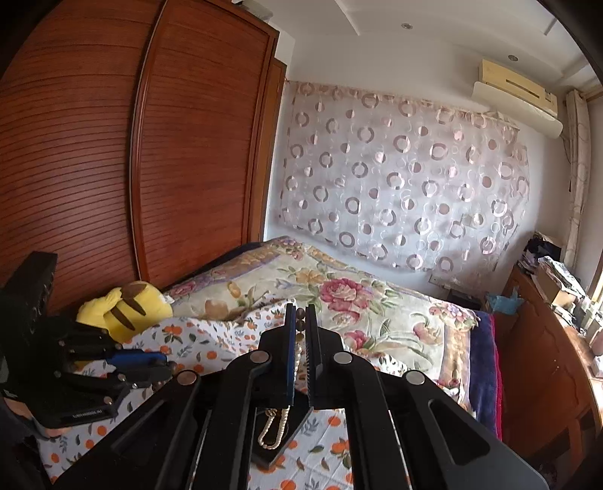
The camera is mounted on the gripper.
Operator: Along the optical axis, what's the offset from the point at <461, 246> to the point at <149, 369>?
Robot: around -1.47 m
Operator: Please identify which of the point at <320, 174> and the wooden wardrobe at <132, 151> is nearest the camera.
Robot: the wooden wardrobe at <132, 151>
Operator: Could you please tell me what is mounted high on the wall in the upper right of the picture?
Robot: It is an air conditioner.
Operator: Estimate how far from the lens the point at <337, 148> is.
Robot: around 1.90 m
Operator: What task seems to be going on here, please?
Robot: The gripper seems to be picking up or putting down a beaded strand at a flat black object on the bed.
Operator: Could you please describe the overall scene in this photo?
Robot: This is a bedroom with a bed covered in patterned fabrics, large reddish-brown wooden doors on the left and a cluttered wooden cabinet on the right. A sheer curtain with a ring pattern hangs on the far wall, and an air conditioner is mounted near the ceiling. In the foreground, black gripper jaws hold a string of pale beads above the bed.
